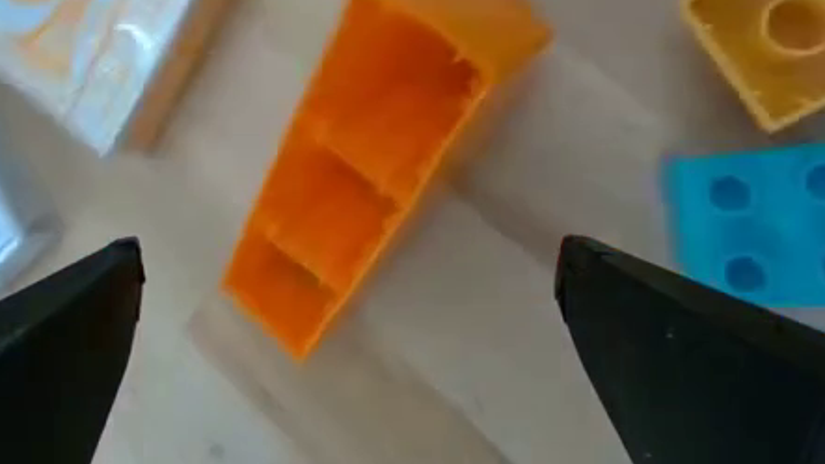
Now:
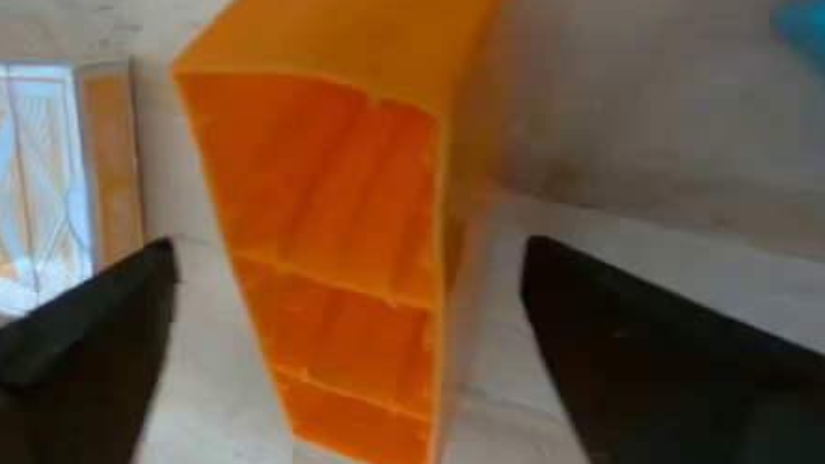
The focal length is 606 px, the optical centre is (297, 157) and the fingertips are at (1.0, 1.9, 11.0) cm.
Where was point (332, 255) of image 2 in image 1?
[361, 145]
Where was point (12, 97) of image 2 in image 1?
out of view
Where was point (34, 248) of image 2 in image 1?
[96, 63]
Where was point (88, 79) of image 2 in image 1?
out of view
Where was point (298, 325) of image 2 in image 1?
[298, 191]
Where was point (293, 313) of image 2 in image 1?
[300, 181]
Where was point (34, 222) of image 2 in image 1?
[109, 44]
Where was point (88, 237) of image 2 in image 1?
[147, 76]
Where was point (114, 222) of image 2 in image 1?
[171, 76]
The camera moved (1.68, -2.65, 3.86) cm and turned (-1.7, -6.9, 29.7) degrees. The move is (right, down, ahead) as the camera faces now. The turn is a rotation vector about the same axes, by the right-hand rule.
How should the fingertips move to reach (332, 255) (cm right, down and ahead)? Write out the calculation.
Same point in image 1: (361, 145)
Lens distortion: small
With the camera's turn undone = (361, 145) rotated by (1.7, 6.9, -29.7) degrees = (414, 78)
Shift in y = 78 - 255 = -177 px
Pixels from centre = 78 - 157 = -79 px
Depth = (focal length · move down - pixels from centre · move ahead) / shift = (606 · (-2.65) - (-79) · 3.86) / (-177) = (-1605.9 - (-304.94)) / (-177) = -1300.96 / (-177) = 7.4 cm
Right of the camera = (x - centre x) · depth / focal length = (332 - 297) · 7.4 / 606 = 0.4 cm
Down from the camera = (y - centre y) · depth / focal length = (255 - 157) · 7.4 / 606 = 1.2 cm
Offset = (right, down, depth) - fingertips = (0.4, 1.2, 7.4) - (1.0, 1.9, 11.0) = (-0.6, -0.7, -3.6) cm
Would closing now pinch that exact spot? no
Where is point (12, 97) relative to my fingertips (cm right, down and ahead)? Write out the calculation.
Same point in image 1: out of view, so can't triangulate
Depth ≈ 13.2 cm
Right of the camera = (x - centre x) · depth / focal length = (12 - 297) · 13.2 / 606 = -6.2 cm
Down from the camera = (y - centre y) · depth / focal length = (97 - 157) · 13.2 / 606 = -1.3 cm
Offset = (right, down, depth) - fingertips = (-6.2, -1.3, 13.2) - (1.0, 1.9, 11.0) = (-7.2, -3.2, 2.2) cm
Would closing now pinch that exact spot? no
